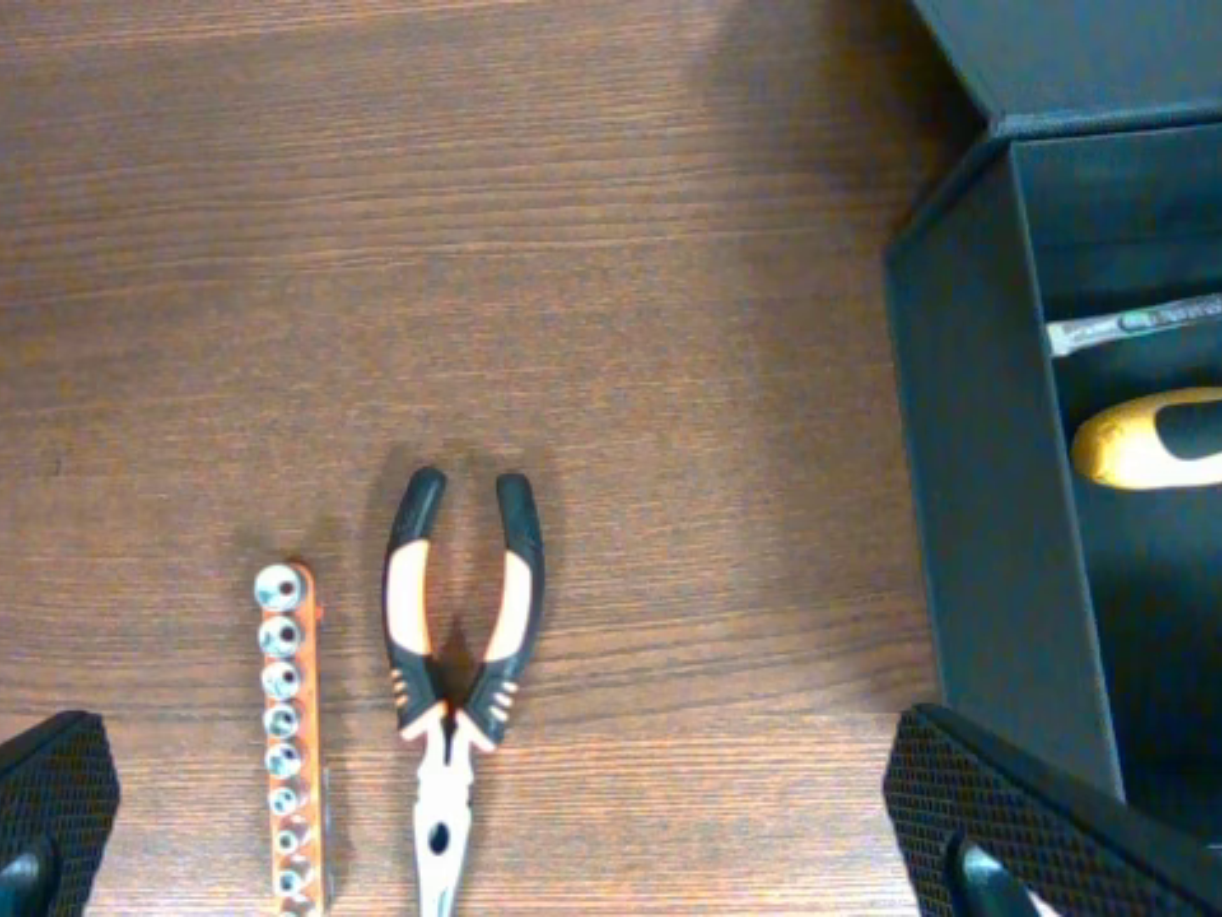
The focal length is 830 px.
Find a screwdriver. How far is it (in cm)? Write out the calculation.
Location: (1185, 436)
Edges: (1192, 388), (1199, 484)
Apparent size = √((1199 − 1192)² + (484 − 388)²) = 96 px
True size ≈ 3.0 cm
Depth = focal length × true size ÷ apparent size = 830 × 3.0 ÷ 96 = 25.9 cm
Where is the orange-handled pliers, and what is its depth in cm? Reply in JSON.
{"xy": [462, 727], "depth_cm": 26.9}
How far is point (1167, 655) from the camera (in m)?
0.267
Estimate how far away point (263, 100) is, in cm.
32.9
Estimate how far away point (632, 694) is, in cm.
28.2
